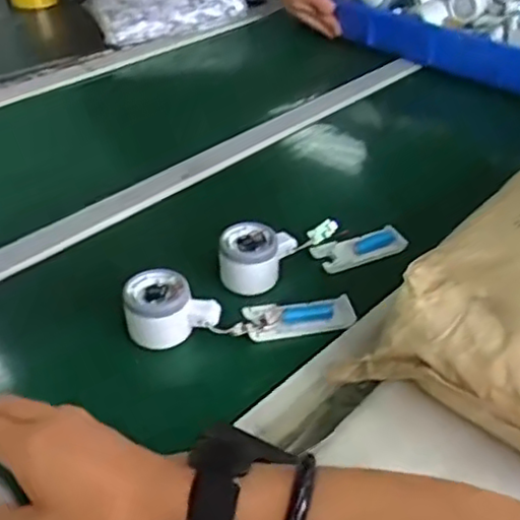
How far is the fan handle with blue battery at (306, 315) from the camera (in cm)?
64.5
